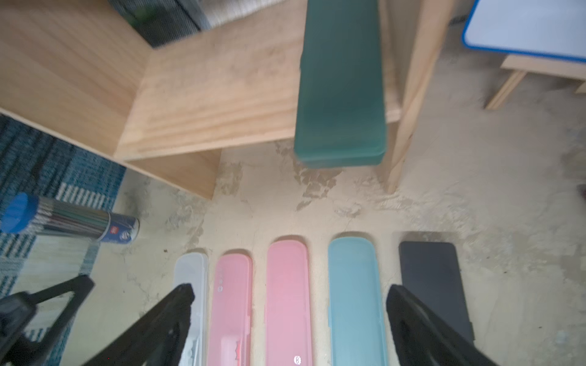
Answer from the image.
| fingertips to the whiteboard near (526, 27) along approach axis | 25.8 centimetres |
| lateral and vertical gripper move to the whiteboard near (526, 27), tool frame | 30.1 centimetres right, 13.5 centimetres up |
